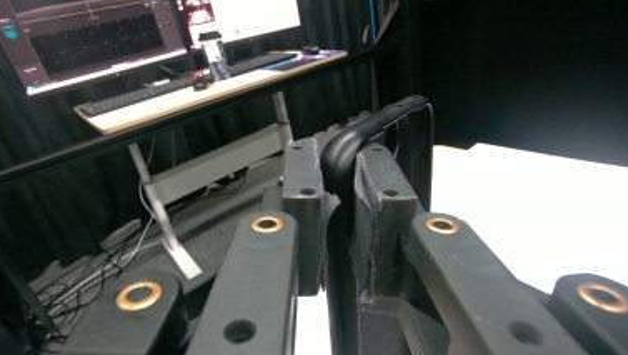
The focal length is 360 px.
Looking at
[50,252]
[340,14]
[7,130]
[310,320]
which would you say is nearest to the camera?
[310,320]

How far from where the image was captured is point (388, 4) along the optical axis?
4.967ft

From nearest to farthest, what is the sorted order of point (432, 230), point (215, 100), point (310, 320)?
1. point (432, 230)
2. point (310, 320)
3. point (215, 100)

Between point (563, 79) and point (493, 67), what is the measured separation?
0.24m

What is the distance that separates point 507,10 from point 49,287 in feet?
7.42

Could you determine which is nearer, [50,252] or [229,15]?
[229,15]

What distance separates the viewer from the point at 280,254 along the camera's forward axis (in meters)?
0.07

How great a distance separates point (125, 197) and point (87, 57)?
85.4 cm

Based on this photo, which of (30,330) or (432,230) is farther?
(30,330)

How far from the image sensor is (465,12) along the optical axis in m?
1.38

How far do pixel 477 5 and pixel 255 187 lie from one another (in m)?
1.47

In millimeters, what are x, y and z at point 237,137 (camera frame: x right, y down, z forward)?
(-474, -246, 2236)

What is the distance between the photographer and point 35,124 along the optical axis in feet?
5.27

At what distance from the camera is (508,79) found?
133.6 centimetres

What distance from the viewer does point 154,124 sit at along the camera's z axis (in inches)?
39.54

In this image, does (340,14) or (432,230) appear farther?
(340,14)

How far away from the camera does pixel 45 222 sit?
1685mm

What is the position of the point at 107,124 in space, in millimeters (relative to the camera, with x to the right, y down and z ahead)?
(-623, -160, 1081)

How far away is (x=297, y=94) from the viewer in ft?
8.15

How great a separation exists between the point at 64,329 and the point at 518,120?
1957 mm

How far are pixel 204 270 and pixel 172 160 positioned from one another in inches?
26.44

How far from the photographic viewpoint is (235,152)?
1.86 m

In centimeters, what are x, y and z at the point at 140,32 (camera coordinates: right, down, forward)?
(-68.7, -57.4, 142.9)
